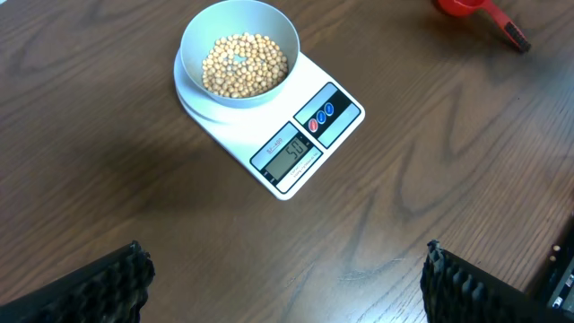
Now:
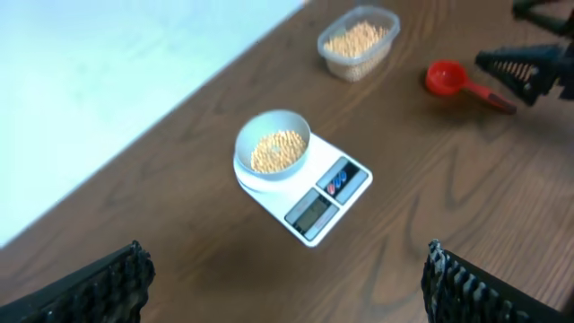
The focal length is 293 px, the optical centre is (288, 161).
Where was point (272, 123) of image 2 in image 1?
[239, 19]
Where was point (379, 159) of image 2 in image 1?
[372, 90]
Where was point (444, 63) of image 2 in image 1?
out of view
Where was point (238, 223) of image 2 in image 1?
[181, 162]
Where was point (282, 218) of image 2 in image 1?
[247, 160]
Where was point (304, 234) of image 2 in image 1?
[276, 184]
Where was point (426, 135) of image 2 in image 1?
[429, 66]
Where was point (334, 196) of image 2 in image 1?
[316, 135]
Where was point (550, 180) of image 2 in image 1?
[547, 137]
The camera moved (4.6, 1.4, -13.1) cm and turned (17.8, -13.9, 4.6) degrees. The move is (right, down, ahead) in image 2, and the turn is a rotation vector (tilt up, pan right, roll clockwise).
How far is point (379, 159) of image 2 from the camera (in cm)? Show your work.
Same point in image 1: (372, 90)
Lens distortion: small
Without the rotation = (372, 90) rotated by (-17.8, 13.9, -4.6) degrees = (450, 170)
Shift in x = 450 - 379 = 71 px
Pixels from centre = 450 - 288 = 162 px
Depth = (focal length * move right - pixels from centre * move ahead) / shift = (293 * 4.6 - 162 * (-13.1)) / 71 = (1347.8 - (-2122.2)) / 71 = 3470 / 71 = 48.9 cm
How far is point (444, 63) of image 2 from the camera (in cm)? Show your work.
Same point in image 1: out of view, so can't triangulate
Estimated depth ≈ 52.9 cm
